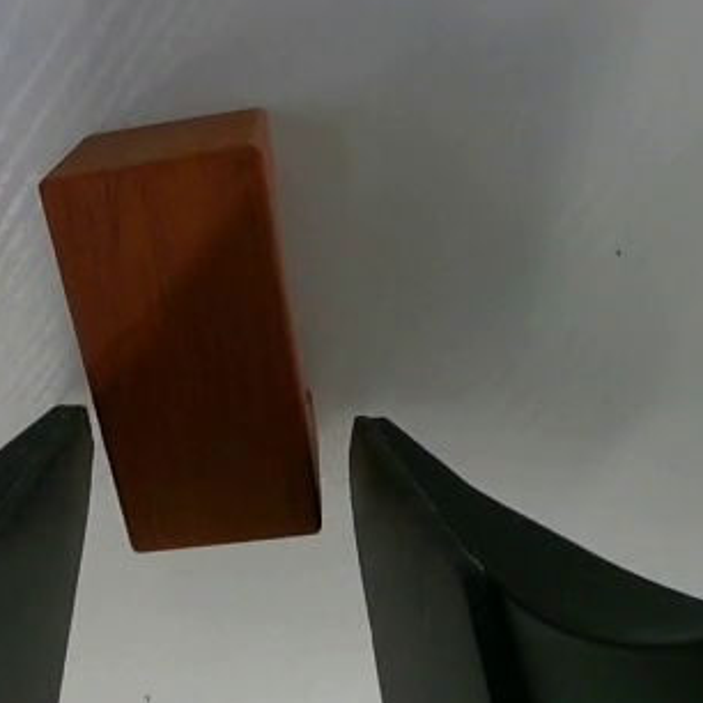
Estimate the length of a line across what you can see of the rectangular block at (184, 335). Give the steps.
True size ≈ 2.9 cm
Opposite edges: (81, 351), (290, 320)
Apparent size = √((290 - 81)² + (351 - 320)²) = 211 px
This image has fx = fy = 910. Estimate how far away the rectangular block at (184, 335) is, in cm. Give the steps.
Distance from the camera = focal length × true size / apparent size = 910 × 2.9 / 211 = 12.5 cm
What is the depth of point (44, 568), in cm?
11.3
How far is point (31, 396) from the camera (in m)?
0.161
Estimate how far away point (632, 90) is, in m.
0.134
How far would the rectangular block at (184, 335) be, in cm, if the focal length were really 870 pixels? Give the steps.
Distance from the camera = focal length × true size / apparent size = 870 × 2.9 / 211 = 12.0 cm
